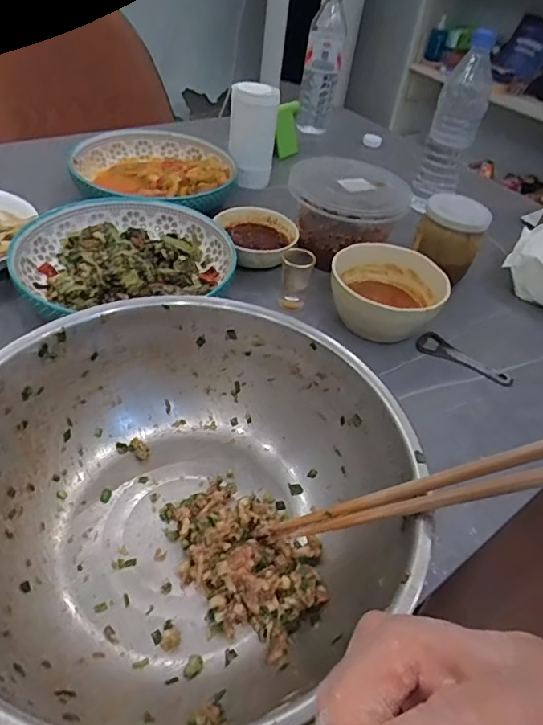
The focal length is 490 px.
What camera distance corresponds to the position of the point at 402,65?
1.750 meters

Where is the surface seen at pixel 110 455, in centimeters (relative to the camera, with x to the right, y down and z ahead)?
(-12.2, 7.0, 37.3)

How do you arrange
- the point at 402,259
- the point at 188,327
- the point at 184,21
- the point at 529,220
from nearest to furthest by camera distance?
the point at 188,327 < the point at 402,259 < the point at 529,220 < the point at 184,21

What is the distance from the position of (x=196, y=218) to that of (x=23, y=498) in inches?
13.99

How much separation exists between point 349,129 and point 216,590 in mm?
853

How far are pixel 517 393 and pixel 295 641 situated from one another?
0.318 m

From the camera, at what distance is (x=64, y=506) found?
1.108 feet

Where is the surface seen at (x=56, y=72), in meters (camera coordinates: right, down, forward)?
(-0.447, -0.602, 1.027)

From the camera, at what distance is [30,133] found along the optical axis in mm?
1036

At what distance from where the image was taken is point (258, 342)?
1.238ft

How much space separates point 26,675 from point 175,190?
1.803 ft

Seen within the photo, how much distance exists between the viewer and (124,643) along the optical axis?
0.286 meters

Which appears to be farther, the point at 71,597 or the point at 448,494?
the point at 71,597

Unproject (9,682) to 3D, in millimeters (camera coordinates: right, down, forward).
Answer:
(-114, 139, 214)

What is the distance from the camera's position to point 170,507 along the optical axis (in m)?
0.347

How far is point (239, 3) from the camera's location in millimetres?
1876

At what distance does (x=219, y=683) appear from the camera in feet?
0.875

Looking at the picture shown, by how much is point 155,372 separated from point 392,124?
1.819 m

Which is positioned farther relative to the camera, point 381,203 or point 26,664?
point 381,203

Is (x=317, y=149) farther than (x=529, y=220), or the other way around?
(x=317, y=149)

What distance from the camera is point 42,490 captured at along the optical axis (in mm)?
333

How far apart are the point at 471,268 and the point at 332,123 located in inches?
18.98

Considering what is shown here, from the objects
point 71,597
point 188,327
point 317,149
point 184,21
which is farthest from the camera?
point 184,21
